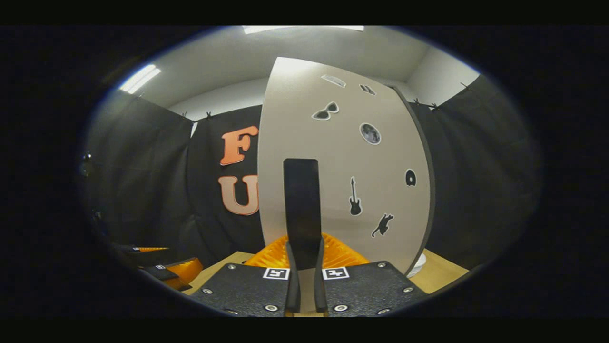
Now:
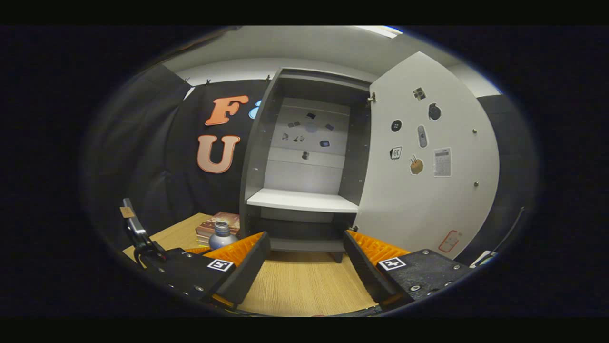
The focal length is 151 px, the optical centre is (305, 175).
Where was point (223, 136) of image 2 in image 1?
[244, 176]
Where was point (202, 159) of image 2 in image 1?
[228, 201]
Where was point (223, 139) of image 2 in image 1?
[244, 179]
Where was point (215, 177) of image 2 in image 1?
[247, 219]
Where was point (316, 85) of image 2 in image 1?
hidden
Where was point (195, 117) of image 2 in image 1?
[208, 157]
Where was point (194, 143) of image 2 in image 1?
[215, 186]
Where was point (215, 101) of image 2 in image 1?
[223, 136]
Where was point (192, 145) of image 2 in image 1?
[214, 187]
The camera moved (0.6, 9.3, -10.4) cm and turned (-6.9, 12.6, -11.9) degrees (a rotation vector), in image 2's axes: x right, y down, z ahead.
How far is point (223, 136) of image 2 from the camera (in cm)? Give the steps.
In image 1: (244, 176)
Lens distortion: too large to triangulate
Estimated depth ≈ 87.6 cm
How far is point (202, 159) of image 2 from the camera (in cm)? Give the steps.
In image 1: (228, 201)
Lens distortion: too large to triangulate
Estimated depth ≈ 85.7 cm
